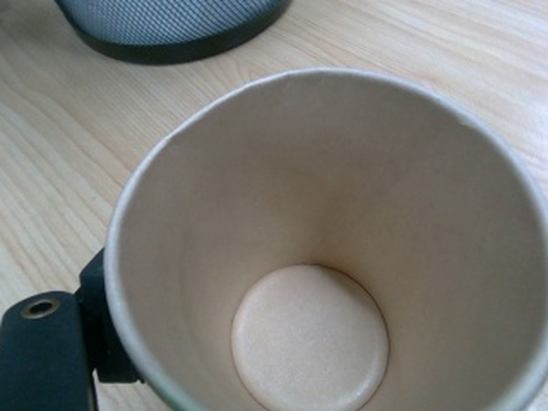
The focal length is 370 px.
Find an empty cup and give the pixel. Write 'unknown' for anything that's not in the picture.

(319, 257)

Say which is nearer to the lens: the spot at pixel (290, 336) or the spot at pixel (65, 201).

spot at pixel (290, 336)

